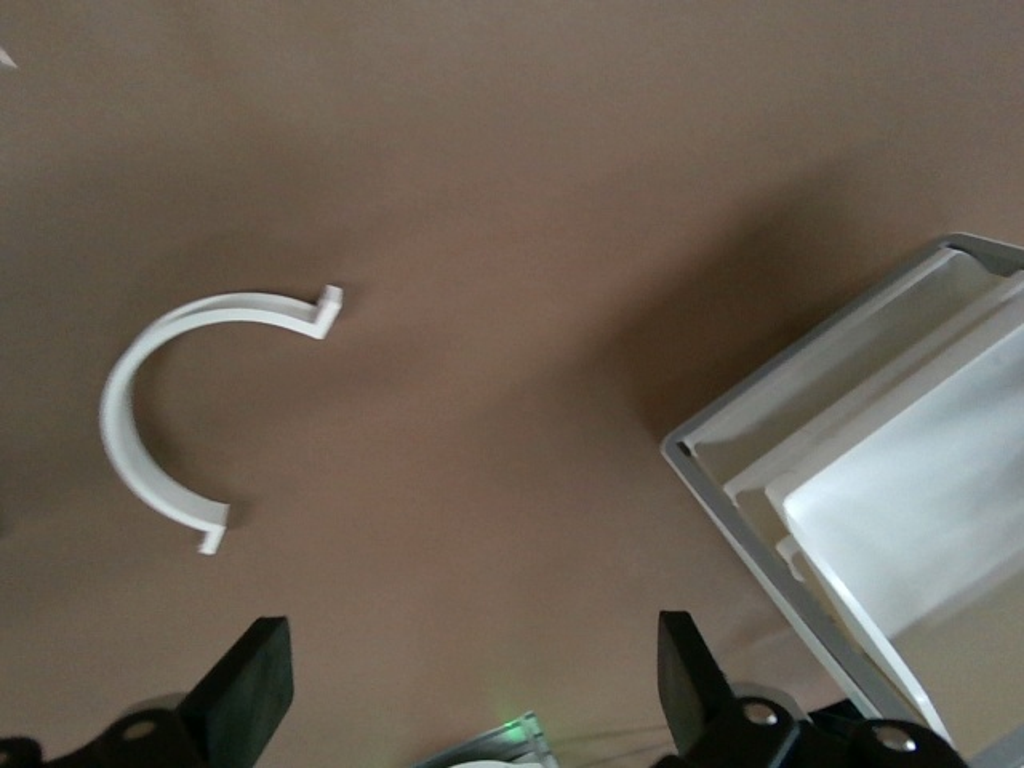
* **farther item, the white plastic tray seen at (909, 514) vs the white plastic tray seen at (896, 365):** The white plastic tray seen at (896, 365)
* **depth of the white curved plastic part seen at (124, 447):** 36cm
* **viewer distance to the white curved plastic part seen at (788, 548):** 37cm
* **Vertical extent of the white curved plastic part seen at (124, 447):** 2cm
